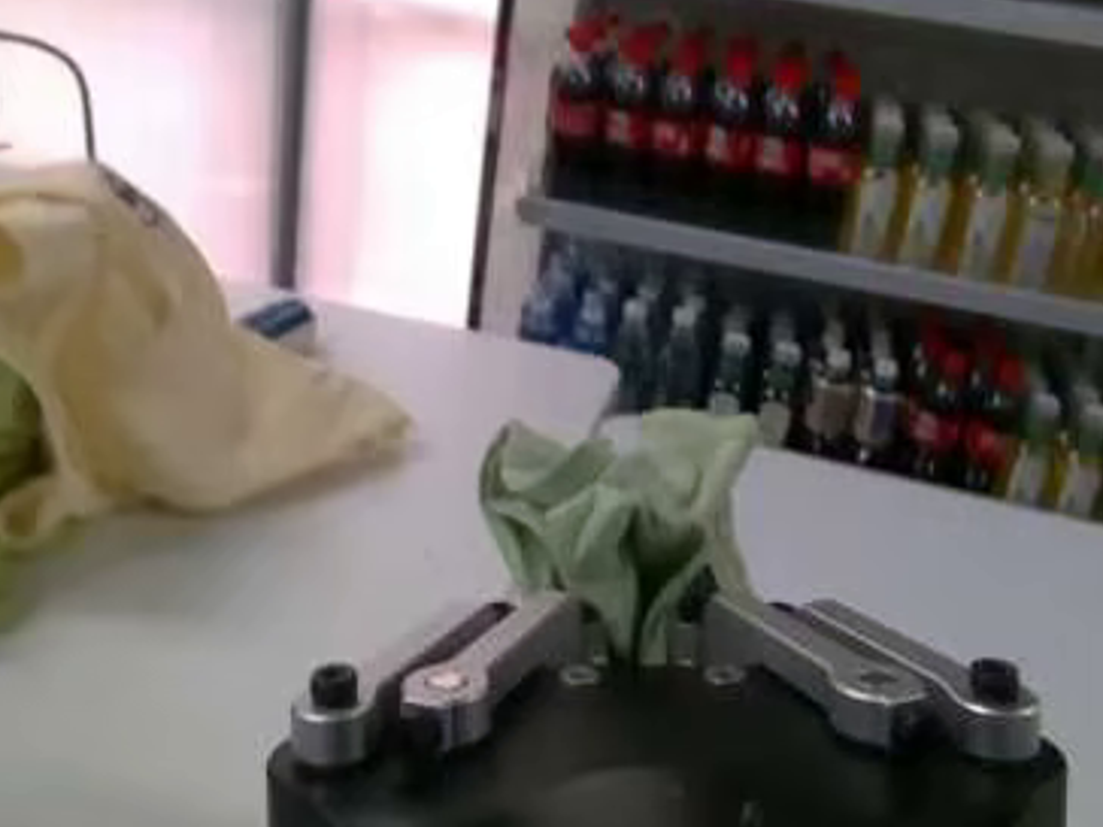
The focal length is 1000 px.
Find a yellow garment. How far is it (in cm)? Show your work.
Location: (113, 355)
Edge pixels: (54, 163), (219, 511)
Apparent size = √((219 − 54)² + (511 − 163)²) = 385 px
Real size ≈ 17.5 cm
Depth = focal length × real size ÷ apparent size = 1000 × 17.5 ÷ 385 = 45.5 cm
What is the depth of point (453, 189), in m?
2.248
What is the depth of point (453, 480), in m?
0.546
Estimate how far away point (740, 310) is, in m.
1.548
